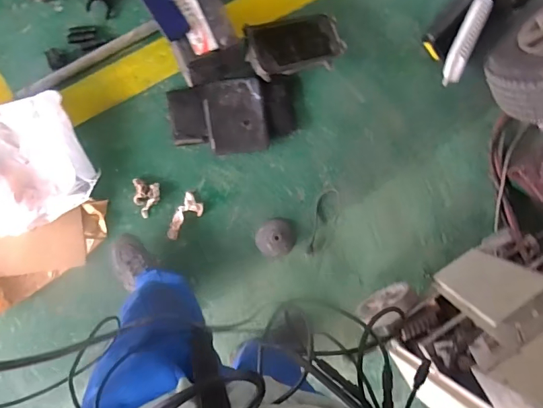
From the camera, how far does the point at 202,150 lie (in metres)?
1.292

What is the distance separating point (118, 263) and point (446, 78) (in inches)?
43.19

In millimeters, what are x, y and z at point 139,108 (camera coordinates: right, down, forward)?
(-395, -286, 1274)

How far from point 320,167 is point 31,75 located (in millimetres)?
903

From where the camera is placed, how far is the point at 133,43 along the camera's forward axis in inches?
50.39

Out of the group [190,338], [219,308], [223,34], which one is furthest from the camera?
[219,308]

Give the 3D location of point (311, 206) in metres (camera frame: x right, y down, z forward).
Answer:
(0.126, 0.007, 1.327)

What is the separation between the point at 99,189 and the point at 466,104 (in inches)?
46.81

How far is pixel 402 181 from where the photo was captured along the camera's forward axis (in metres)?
1.340

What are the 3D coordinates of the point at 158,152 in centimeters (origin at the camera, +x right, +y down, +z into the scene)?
(-34.2, -15.6, 128.6)

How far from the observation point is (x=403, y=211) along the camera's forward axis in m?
1.334

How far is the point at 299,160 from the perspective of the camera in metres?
1.338

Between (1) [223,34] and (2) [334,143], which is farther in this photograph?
(2) [334,143]

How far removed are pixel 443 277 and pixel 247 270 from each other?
57.0cm

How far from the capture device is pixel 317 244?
1.302 meters

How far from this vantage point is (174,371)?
1.569 feet

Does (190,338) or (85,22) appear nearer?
(190,338)

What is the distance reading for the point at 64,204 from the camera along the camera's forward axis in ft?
3.921

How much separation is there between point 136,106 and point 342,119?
25.00 inches

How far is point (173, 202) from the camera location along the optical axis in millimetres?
1280

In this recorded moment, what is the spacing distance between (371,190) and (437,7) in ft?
2.158

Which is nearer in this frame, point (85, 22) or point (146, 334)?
point (146, 334)

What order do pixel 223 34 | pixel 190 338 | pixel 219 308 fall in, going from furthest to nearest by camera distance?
1. pixel 219 308
2. pixel 223 34
3. pixel 190 338
